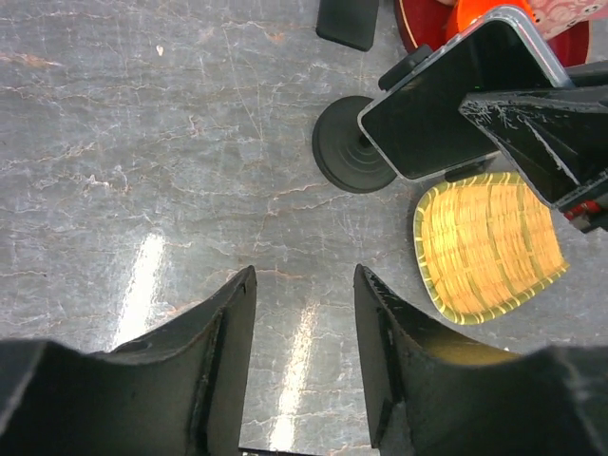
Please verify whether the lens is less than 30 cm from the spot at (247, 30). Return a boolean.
False
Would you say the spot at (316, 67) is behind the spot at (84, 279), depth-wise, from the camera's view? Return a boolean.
True
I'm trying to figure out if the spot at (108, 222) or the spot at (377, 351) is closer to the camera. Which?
The spot at (377, 351).
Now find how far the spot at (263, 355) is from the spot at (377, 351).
Around 31.2 cm.
